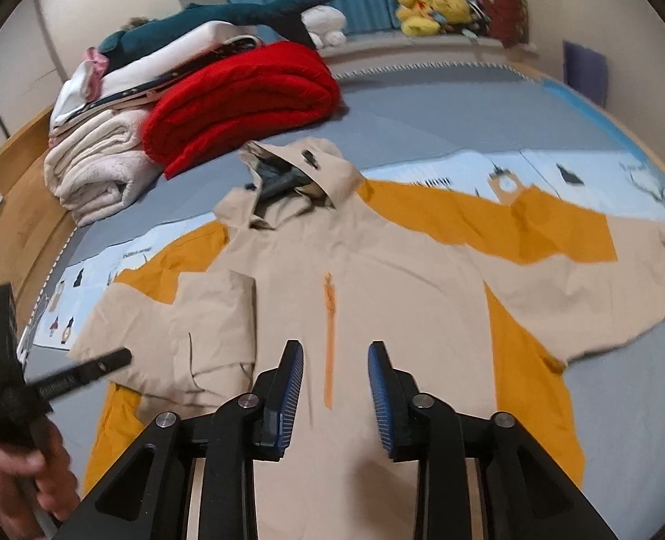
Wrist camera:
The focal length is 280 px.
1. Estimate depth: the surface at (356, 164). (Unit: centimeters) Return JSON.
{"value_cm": 51.9}
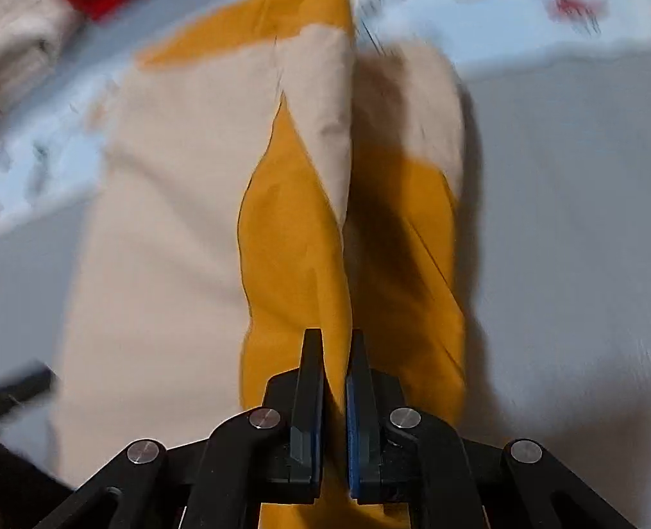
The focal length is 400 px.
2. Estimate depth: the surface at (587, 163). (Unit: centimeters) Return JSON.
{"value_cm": 26.0}
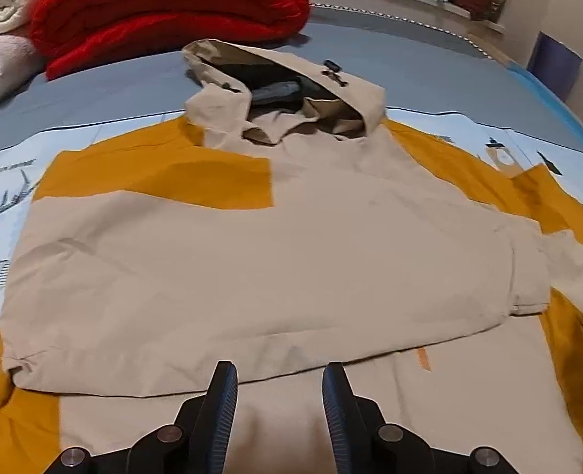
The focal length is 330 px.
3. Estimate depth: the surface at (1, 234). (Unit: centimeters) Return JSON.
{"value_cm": 26.1}
